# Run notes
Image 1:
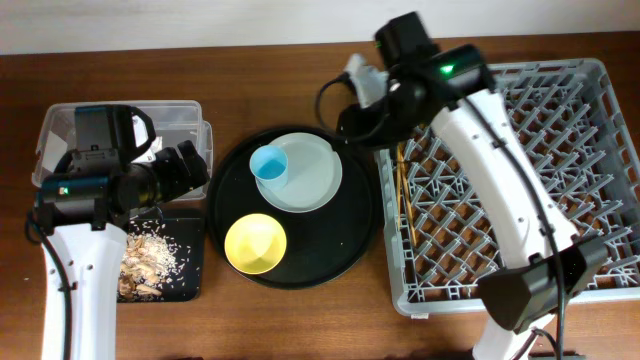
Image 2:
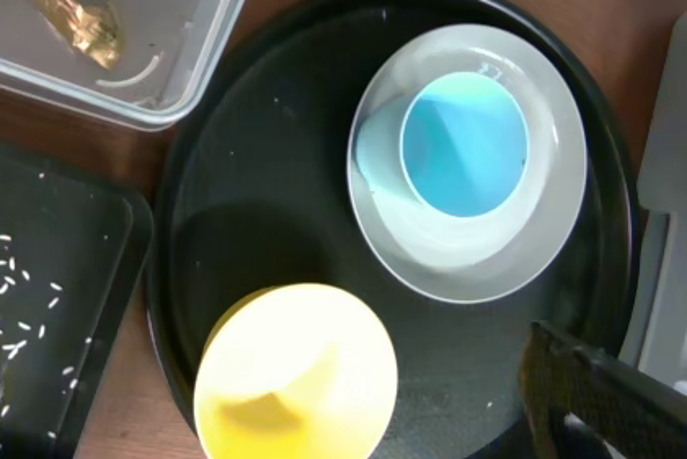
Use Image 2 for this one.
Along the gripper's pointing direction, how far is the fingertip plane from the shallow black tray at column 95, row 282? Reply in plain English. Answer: 18.0 centimetres from the fingertips.
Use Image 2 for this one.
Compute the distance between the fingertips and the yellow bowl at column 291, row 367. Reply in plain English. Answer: roughly 26.5 centimetres
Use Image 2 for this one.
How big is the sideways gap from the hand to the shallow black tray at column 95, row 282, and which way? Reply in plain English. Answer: 10.2 centimetres left, roughly.
